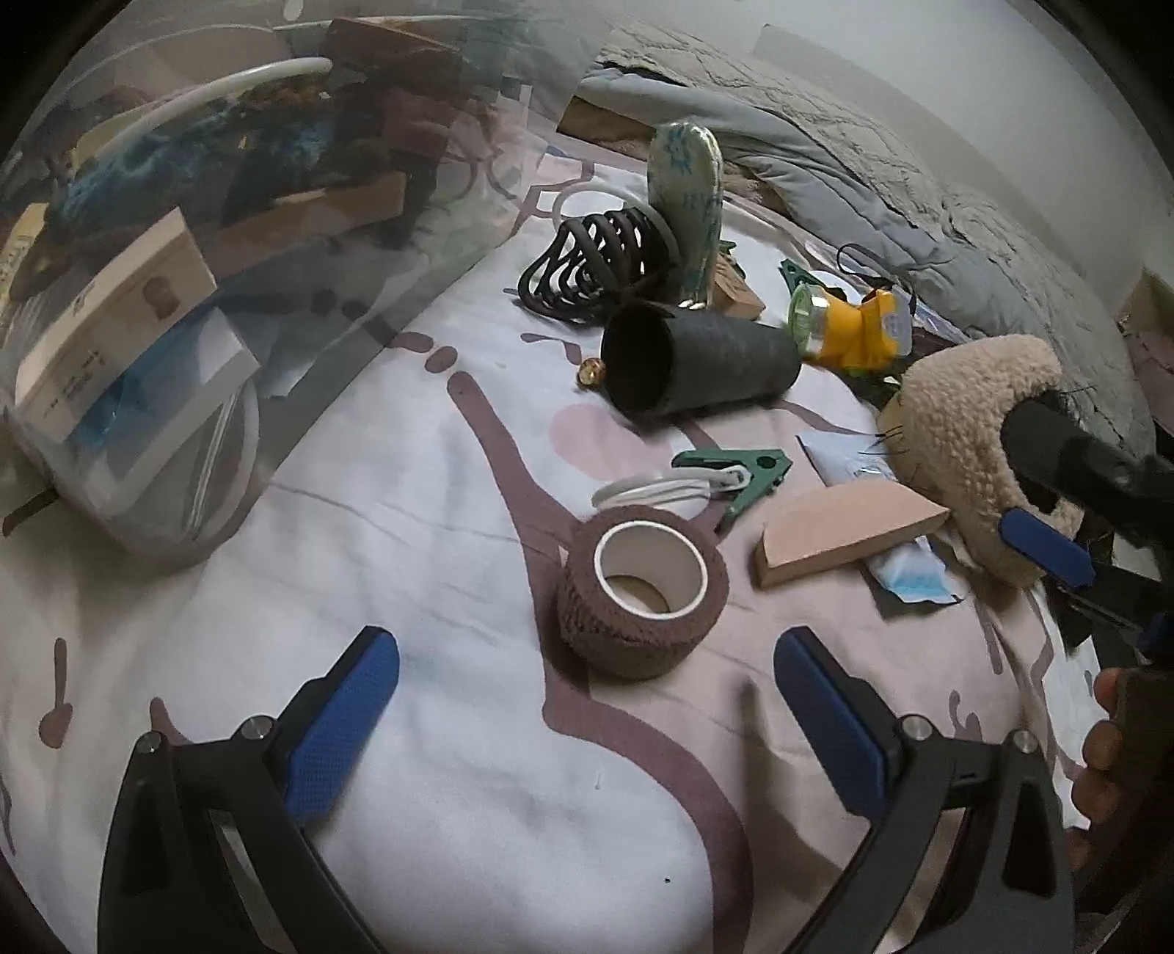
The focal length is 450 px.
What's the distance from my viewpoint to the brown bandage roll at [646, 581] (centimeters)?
13.0
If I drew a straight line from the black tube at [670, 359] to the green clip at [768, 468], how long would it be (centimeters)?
5.6
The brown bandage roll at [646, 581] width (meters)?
0.039
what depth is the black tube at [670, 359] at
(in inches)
6.0
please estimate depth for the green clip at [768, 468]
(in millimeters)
162
